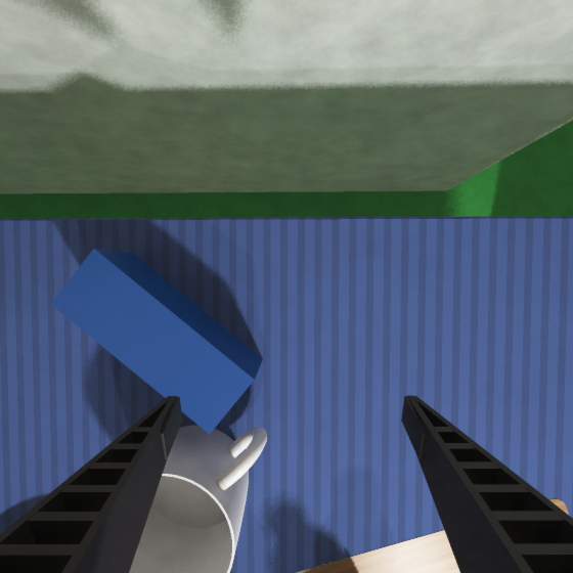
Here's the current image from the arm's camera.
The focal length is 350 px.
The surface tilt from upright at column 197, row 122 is 0°.
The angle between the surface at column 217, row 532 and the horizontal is 88°.
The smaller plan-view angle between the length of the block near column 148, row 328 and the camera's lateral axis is 39°.
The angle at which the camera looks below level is 87°.
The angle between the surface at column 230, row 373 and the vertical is 90°.
